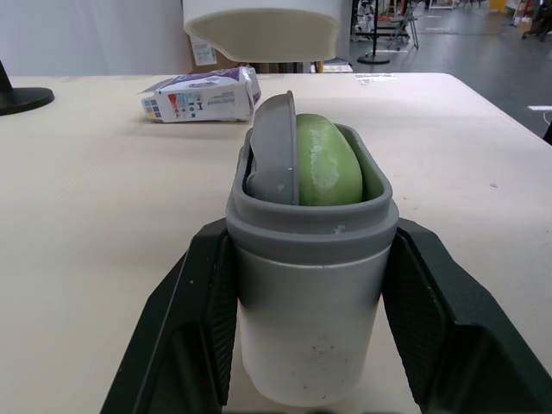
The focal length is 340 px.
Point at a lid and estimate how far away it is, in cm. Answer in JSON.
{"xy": [260, 26], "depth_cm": 8.9}
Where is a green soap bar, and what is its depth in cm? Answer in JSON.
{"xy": [327, 162], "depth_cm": 8.1}
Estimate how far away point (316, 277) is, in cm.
7.3
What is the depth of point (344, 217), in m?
0.07
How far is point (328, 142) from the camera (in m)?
0.08
